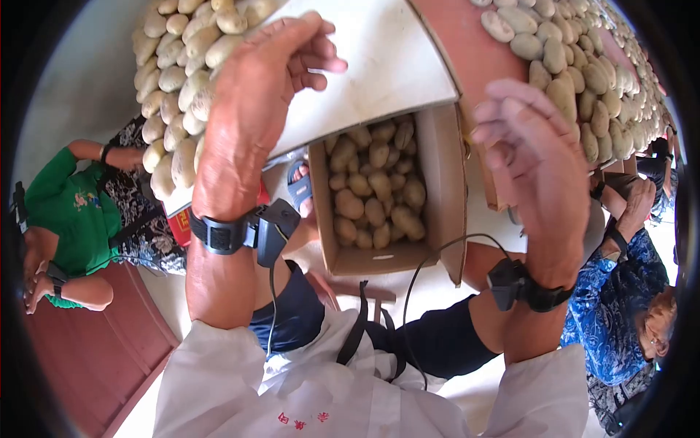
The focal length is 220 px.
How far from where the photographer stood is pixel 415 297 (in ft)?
2.57

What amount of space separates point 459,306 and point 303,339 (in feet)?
1.01

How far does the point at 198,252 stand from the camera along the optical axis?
176 mm

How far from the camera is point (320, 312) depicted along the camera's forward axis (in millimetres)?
402

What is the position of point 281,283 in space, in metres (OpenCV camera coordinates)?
(-0.108, 0.096, 0.328)

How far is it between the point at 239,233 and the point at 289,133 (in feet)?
0.60

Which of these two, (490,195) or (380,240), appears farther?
(380,240)

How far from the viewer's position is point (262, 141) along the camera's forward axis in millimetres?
154

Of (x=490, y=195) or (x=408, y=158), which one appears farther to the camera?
(x=408, y=158)

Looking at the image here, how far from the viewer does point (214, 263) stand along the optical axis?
184 millimetres

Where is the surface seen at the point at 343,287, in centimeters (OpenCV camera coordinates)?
(-2.6, 23.3, 77.7)

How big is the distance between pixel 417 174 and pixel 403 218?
0.14m

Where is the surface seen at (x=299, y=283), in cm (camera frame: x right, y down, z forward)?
(-8.7, 10.4, 36.4)

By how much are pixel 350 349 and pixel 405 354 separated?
107 millimetres

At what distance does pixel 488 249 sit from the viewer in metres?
0.39

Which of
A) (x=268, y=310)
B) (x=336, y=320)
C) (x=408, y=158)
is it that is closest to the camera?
(x=268, y=310)

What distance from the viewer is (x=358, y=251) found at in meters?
0.63

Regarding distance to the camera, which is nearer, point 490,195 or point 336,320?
point 490,195

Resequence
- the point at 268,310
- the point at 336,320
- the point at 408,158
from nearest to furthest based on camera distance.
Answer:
the point at 268,310 → the point at 336,320 → the point at 408,158

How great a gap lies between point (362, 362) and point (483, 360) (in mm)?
244

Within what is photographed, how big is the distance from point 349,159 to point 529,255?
0.48 meters

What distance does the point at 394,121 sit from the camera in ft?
1.82

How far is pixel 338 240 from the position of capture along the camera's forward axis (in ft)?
2.19
